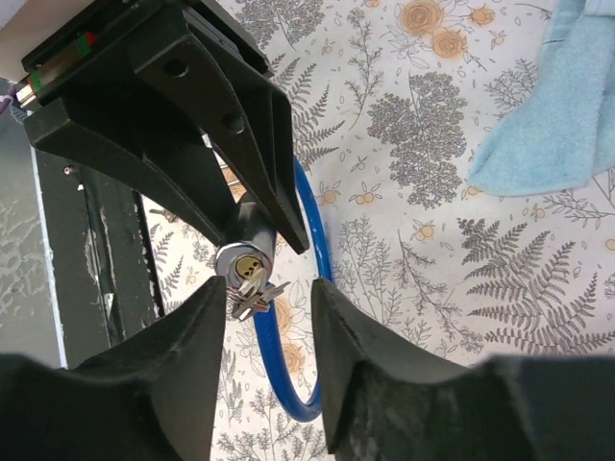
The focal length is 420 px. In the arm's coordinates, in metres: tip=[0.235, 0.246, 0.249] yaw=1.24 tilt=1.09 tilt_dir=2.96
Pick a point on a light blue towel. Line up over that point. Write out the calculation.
Light blue towel: pixel (594, 120)
Going straight down, the gripper lands at: (348, 305)
Offset right in the picture: about 0.194 m
Offset up in the picture: about 0.132 m
Picture right, in the arm's axes = (cos(yaw), sin(yaw)) = (cos(1.24), sin(1.24)) = (0.325, 0.946)
Picture up, in the arm's axes = (-sin(yaw), cos(yaw)) = (-0.946, 0.325)
Move = offset right * picture right + offset up * picture up = 0.194 * (0.325, 0.946) + 0.132 * (-0.946, 0.325) = (-0.062, 0.226) m
New position = tip + move = (0.235, 0.246) + (-0.062, 0.226) = (0.173, 0.472) m
Distance to move = sqrt((-0.062)^2 + 0.226^2) = 0.234 m
Lined up before moving (within 0.02 m)? 0.234 >= 0.02, so no
